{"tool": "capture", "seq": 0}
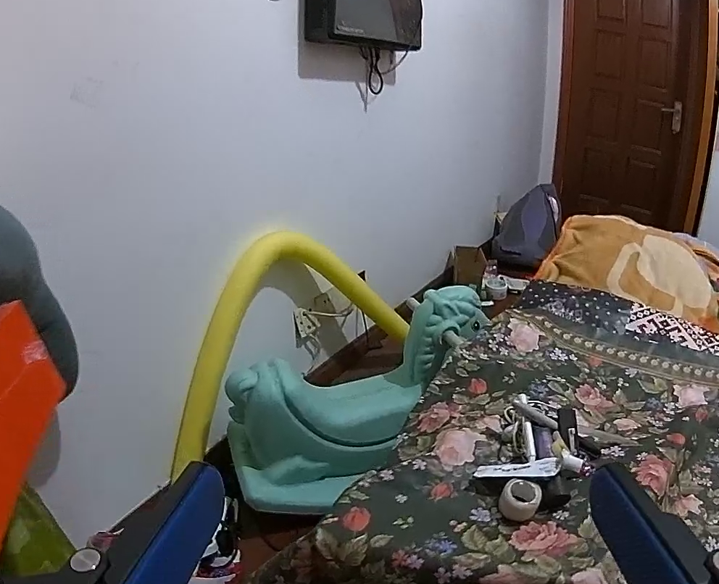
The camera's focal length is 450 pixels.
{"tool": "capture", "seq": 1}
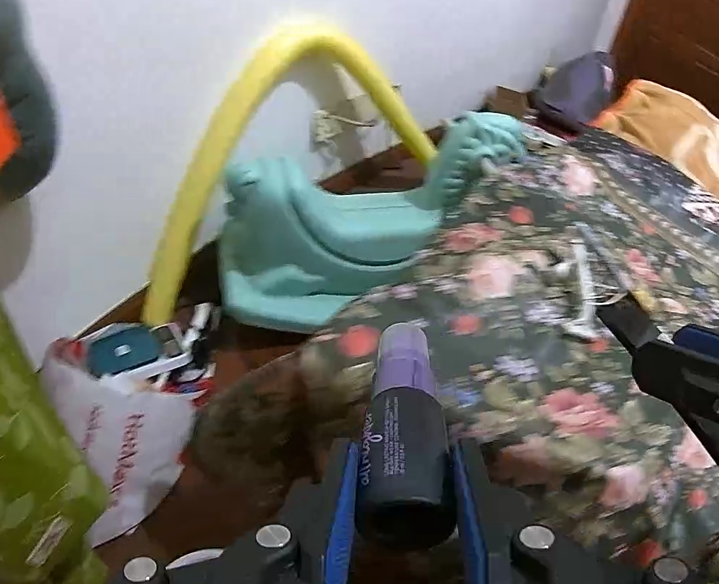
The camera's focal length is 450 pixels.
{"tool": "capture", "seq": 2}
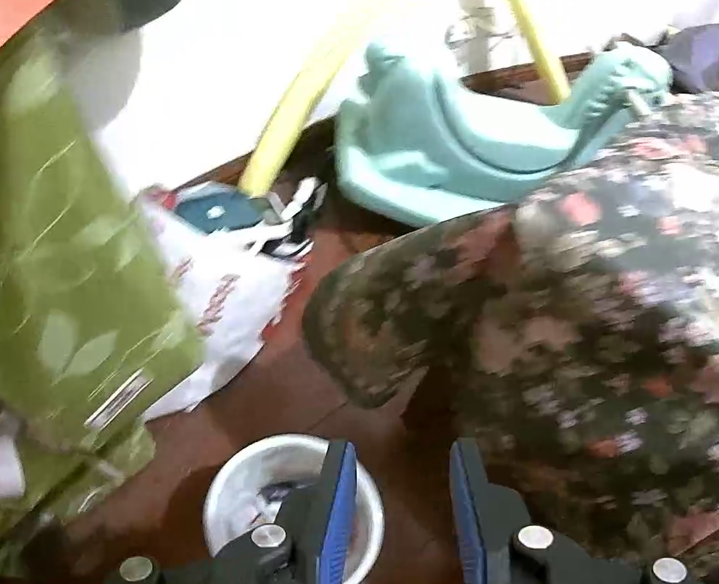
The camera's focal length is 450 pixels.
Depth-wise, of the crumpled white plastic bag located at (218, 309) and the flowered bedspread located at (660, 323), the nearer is the flowered bedspread.
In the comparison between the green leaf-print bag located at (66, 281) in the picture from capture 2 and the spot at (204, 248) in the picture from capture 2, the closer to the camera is the green leaf-print bag located at (66, 281) in the picture from capture 2.
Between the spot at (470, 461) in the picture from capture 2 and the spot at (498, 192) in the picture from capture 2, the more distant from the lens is the spot at (498, 192) in the picture from capture 2.
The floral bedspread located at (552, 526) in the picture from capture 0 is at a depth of 1.1 feet.
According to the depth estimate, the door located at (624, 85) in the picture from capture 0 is 7.3 feet from the camera.
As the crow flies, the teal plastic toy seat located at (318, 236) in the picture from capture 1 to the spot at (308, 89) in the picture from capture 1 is 1.2 feet.
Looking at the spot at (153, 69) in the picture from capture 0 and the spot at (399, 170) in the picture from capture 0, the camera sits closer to the spot at (153, 69) in the picture from capture 0.
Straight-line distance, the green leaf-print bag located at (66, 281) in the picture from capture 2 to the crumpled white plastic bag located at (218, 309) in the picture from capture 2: 1.3 feet.
